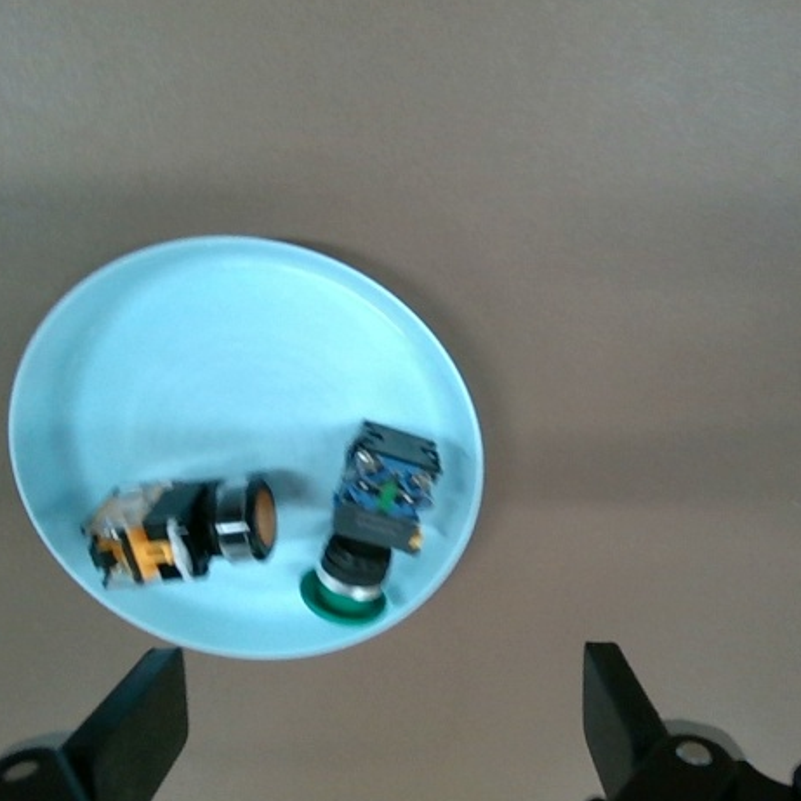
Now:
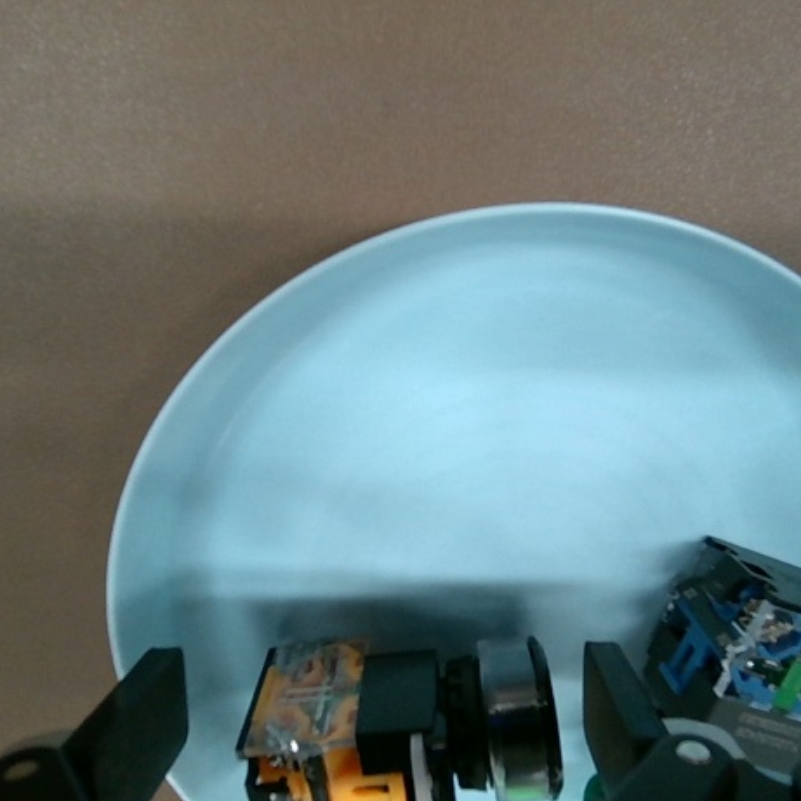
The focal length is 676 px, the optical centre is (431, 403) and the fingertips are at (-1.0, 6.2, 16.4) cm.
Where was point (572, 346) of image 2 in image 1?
[272, 311]
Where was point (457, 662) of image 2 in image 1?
[212, 489]
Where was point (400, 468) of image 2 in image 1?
[183, 374]
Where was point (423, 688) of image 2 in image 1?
[186, 500]
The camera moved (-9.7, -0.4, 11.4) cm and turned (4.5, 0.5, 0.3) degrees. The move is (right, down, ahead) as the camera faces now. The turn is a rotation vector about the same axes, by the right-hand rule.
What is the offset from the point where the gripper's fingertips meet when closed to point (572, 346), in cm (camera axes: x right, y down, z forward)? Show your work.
Same point in image 1: (272, 311)
Lens distortion: small
Without the rotation = (272, 311) rotated by (-4.5, -0.5, -0.3) degrees = (267, 365)
Disparity in x = 267 - 572 = -305 px
Pixels from centre = 267 - 431 = -164 px
Depth = (focal length * move right - pixels from centre * move ahead) / disparity = (676 * (-9.7) - (-164) * 11.4) / (-305) = (-6557.2 - (-1869.6)) / (-305) = -4687.6 / (-305) = 15.4 cm
Right of the camera = (x - centre x) * depth / focal length = (572 - 431) * 15.4 / 676 = 3.2 cm
Down from the camera = (y - centre y) * depth / focal length = (346 - 403) * 15.4 / 676 = -1.3 cm
From the fingertips = (right, down, depth) - fingertips = (3.2, -1.3, 15.4) - (-1.0, 6.2, 16.4) = (4.2, -7.5, -1.0) cm
Between the fingers? no
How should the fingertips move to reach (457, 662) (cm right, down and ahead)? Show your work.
Same point in image 1: (212, 489)
Lens distortion: small
Without the rotation = (212, 489) rotated by (-4.5, -0.5, -0.3) degrees = (203, 545)
Disparity in x = 203 - 457 = -254 px
Pixels from centre = 203 - 431 = -228 px
Depth = (focal length * move right - pixels from centre * move ahead) / disparity = (676 * (-9.7) - (-228) * 11.4) / (-254) = (-6557.2 - (-2599.2)) / (-254) = -3958 / (-254) = 15.6 cm
Right of the camera = (x - centre x) * depth / focal length = (457 - 431) * 15.6 / 676 = 0.6 cm
Down from the camera = (y - centre y) * depth / focal length = (662 - 403) * 15.6 / 676 = 6.0 cm
From the fingertips = (right, down, depth) - fingertips = (0.6, 6.0, 15.6) - (-1.0, 6.2, 16.4) = (1.6, -0.2, -0.8) cm
Between the fingers? yes
